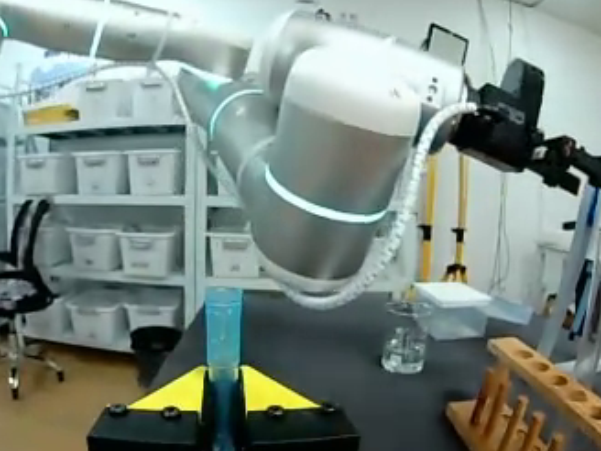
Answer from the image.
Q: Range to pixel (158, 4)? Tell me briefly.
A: Pixel (158, 4) has a depth from the camera of 2.29 m.
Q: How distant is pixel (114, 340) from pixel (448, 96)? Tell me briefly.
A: Pixel (114, 340) lies at a distance from pixel (448, 96) of about 2.07 m.
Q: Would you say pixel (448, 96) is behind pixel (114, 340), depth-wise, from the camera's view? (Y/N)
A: N
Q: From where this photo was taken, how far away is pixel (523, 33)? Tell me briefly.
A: The camera is separated from pixel (523, 33) by 2.49 m.
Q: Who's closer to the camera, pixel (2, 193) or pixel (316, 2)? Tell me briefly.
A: Between pixel (2, 193) and pixel (316, 2), the one closer to the camera is pixel (2, 193).
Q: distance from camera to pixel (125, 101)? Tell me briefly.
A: Looking through the camera, pixel (125, 101) is about 1.87 m away.
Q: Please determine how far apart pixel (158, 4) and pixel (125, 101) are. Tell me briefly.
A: The straight-line distance between pixel (158, 4) and pixel (125, 101) is 0.99 m.
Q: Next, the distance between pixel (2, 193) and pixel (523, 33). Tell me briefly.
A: Pixel (523, 33) lies at a distance from pixel (2, 193) of about 4.04 m.
